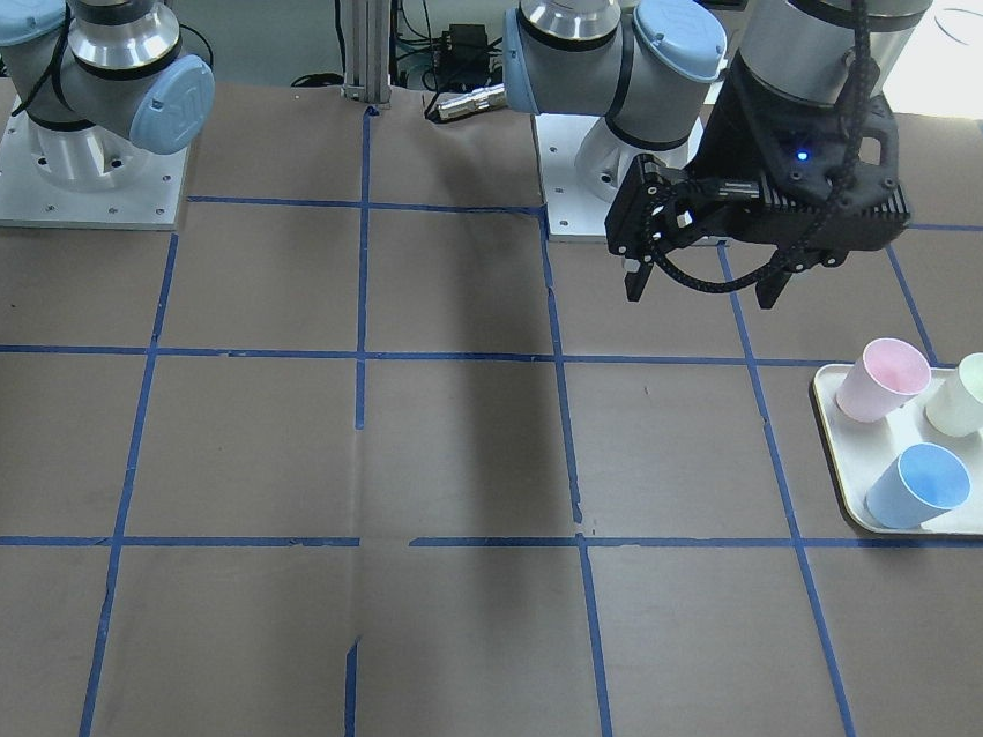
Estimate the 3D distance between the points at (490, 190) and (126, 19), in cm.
49.6
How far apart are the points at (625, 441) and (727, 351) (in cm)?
18.8
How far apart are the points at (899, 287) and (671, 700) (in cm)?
65.3
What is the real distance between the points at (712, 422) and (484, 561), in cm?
32.9
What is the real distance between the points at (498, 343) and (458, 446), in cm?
15.6
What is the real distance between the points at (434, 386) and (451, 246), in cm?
21.7
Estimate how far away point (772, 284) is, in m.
0.540
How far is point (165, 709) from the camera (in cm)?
76.2
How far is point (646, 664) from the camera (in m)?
0.802
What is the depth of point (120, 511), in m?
0.857
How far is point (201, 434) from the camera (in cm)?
90.5
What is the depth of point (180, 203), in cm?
107.1
